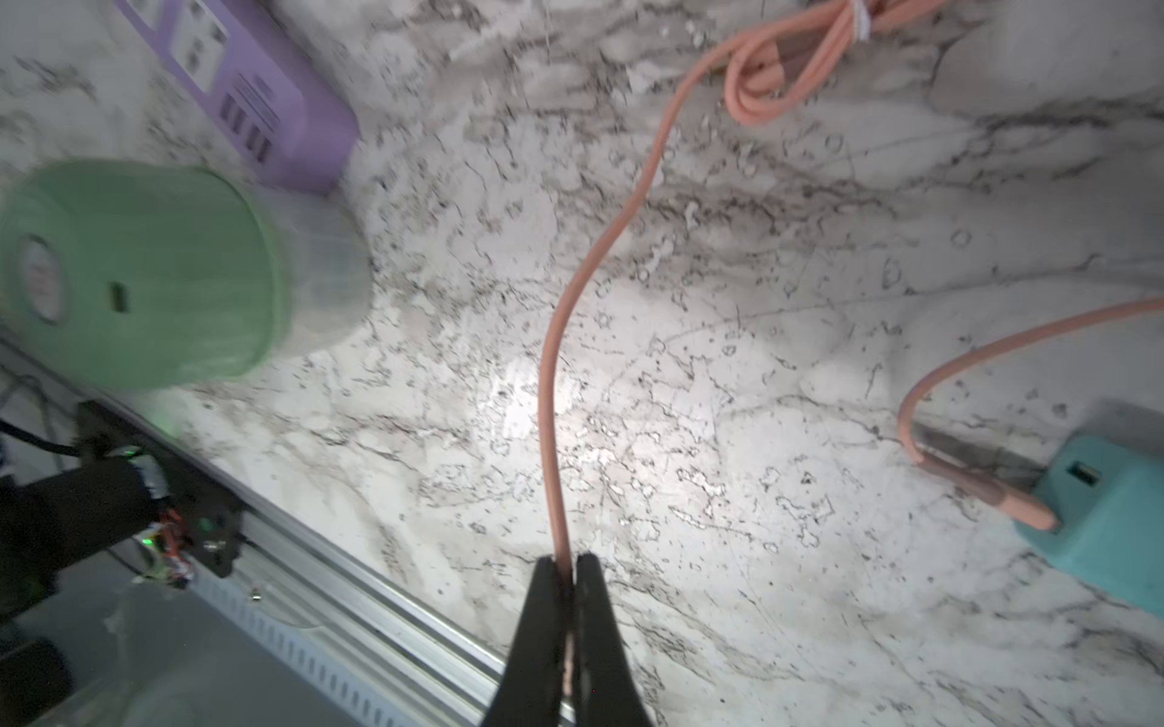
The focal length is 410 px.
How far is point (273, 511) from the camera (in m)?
0.304
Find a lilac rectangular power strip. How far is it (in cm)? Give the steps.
Pixel: (220, 43)
Endpoints: (204, 110), (290, 40)
Size in pixels = √((290 − 204)² + (110 − 40)²) = 111 px
True size ≈ 5.7 cm
Depth = focal length × true size / size in pixels = 410 × 5.7 / 111 = 21.1 cm
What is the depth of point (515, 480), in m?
0.226
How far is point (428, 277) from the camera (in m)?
0.223
